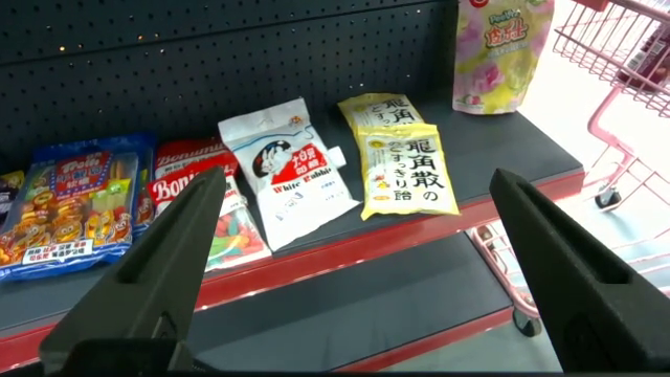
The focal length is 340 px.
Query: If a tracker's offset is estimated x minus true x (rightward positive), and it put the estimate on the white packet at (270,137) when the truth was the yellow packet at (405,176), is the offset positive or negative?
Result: negative
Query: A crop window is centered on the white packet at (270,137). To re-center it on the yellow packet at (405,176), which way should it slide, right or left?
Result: right
